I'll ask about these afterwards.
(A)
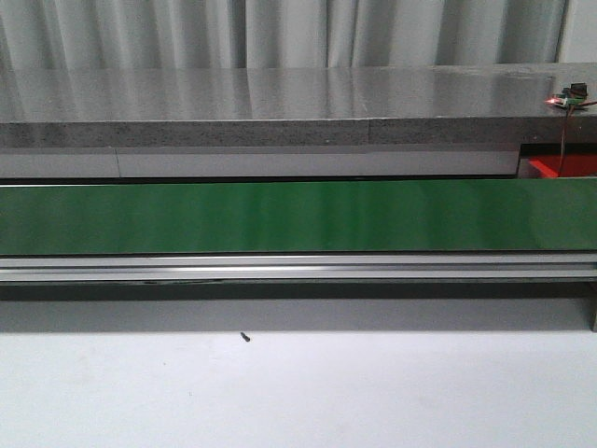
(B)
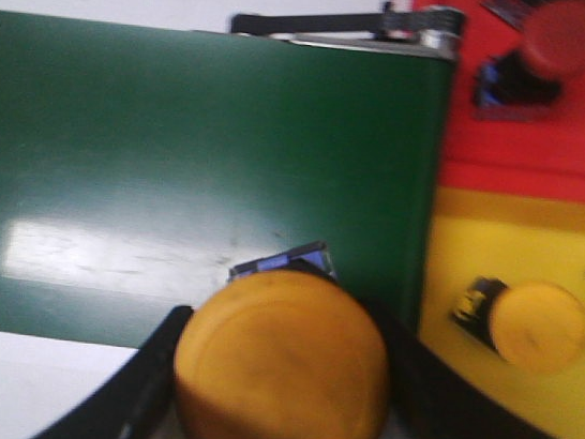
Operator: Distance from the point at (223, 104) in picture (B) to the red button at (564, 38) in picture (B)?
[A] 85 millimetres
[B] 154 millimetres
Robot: B
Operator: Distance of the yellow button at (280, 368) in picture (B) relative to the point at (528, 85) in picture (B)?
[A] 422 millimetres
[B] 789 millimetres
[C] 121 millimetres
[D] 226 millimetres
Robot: D
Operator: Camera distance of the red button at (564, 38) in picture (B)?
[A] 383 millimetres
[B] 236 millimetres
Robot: B
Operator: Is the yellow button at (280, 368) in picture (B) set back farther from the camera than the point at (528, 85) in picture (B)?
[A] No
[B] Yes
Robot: A
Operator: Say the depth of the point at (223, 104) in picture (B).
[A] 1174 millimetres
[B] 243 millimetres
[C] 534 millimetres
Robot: B
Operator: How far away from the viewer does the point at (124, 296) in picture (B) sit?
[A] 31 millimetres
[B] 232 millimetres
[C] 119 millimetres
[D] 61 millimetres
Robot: B
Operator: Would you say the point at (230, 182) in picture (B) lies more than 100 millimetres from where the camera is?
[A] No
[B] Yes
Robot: B
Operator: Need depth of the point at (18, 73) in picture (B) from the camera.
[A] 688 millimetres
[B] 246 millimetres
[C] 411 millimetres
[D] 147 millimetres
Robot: B
